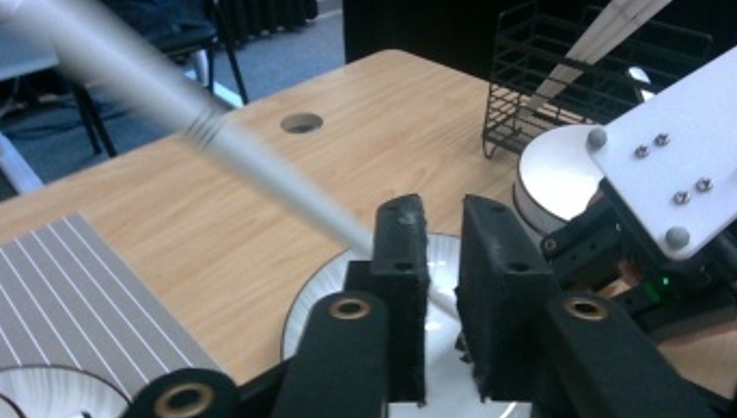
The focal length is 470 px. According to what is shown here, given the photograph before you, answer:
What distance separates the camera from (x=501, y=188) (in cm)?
45.7

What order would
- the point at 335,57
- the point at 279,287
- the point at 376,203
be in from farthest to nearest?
1. the point at 335,57
2. the point at 376,203
3. the point at 279,287

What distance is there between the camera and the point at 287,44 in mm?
2413

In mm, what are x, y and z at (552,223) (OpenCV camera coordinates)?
(122, 9, 302)

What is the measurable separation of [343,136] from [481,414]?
0.35 meters

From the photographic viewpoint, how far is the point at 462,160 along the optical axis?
0.49 metres

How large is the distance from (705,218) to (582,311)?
95 mm

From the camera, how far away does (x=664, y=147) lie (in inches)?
5.76

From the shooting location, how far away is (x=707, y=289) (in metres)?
0.17

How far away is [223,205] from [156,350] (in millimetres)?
157

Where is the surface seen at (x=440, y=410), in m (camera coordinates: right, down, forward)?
(0.043, 0.121, 0.274)

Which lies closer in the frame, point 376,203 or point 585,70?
point 585,70

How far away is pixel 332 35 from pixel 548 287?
2.60 m

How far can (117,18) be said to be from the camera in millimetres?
1235

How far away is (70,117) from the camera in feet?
6.02

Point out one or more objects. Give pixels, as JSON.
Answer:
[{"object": "stick", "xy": [175, 113]}]

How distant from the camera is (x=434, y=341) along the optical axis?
1.026 ft
